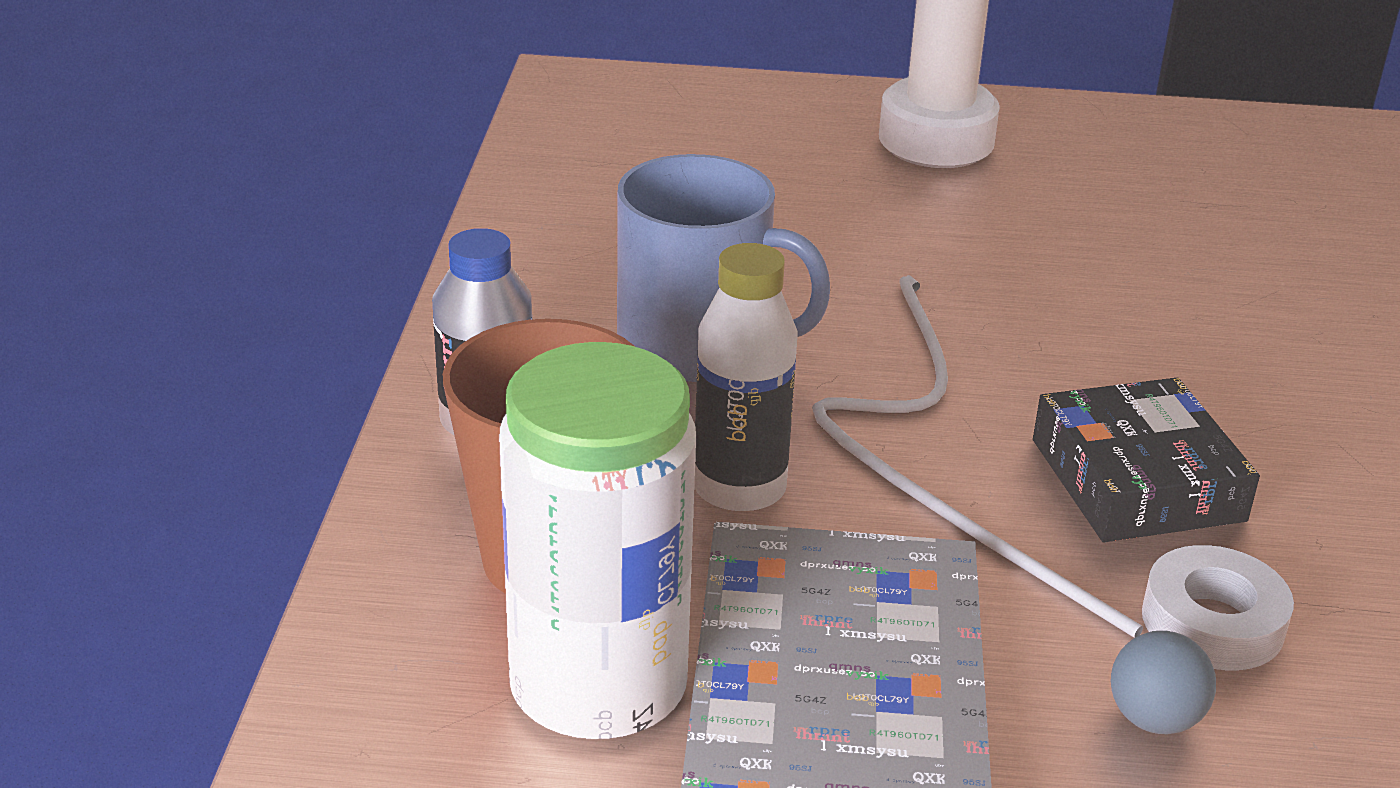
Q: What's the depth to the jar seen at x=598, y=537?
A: 67.4cm
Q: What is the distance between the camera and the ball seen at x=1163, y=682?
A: 72.9cm
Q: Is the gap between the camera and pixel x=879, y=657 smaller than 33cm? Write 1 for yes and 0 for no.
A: 0
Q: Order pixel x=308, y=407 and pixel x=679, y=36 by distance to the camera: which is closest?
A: Pixel x=308, y=407
